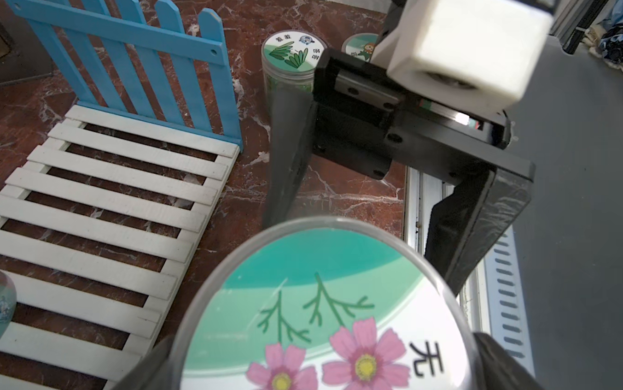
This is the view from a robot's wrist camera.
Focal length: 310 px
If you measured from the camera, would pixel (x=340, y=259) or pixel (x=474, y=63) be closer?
pixel (x=474, y=63)
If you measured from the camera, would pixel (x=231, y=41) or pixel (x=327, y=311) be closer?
pixel (x=327, y=311)
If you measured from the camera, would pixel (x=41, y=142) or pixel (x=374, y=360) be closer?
pixel (x=374, y=360)
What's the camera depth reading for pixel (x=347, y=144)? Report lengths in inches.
about 7.4 inches
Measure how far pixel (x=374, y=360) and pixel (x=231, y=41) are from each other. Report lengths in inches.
about 21.0 inches
